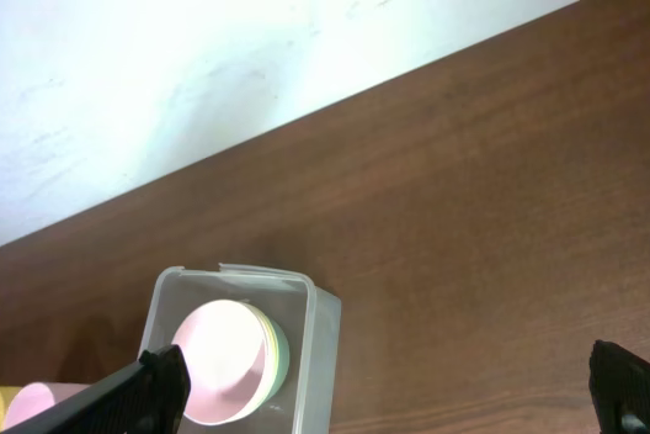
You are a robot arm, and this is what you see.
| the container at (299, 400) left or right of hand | left |
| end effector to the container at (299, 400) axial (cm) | 18 |
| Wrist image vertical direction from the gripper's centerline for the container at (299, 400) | down |
